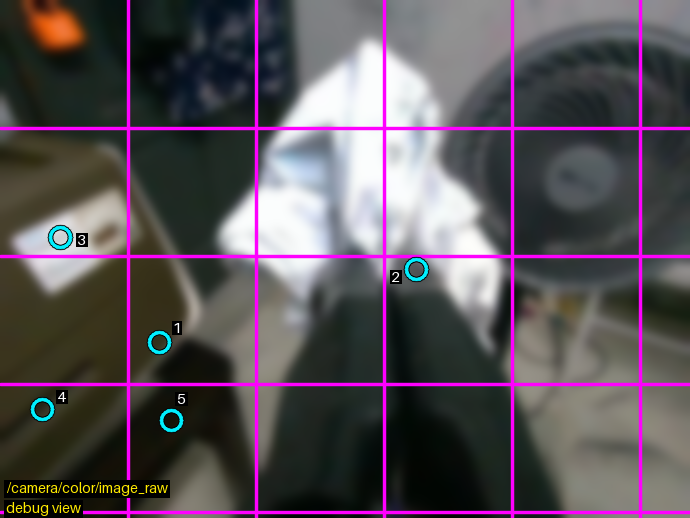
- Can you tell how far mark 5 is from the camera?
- ~47.8 cm
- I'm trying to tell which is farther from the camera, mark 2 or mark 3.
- mark 3
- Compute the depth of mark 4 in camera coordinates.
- ~33.6 cm
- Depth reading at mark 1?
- ~42.6 cm
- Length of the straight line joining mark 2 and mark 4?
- ~36.6 cm
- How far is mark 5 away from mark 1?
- ~10.9 cm
